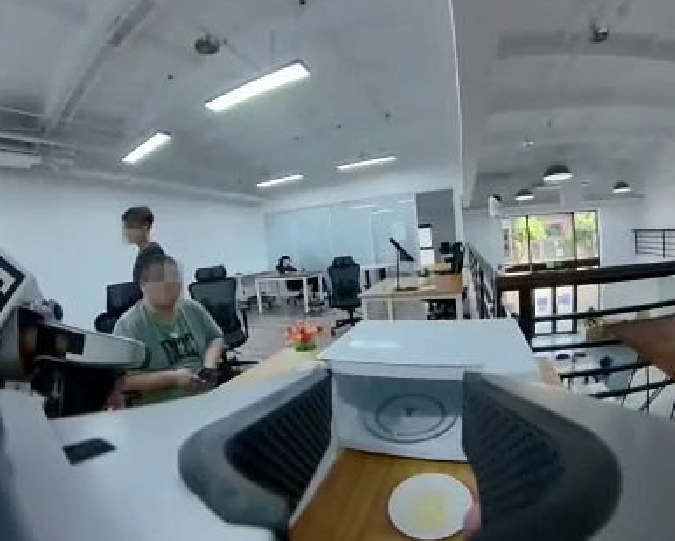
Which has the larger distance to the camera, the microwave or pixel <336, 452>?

Pixel <336, 452>

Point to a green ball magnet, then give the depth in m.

Green ball magnet not visible

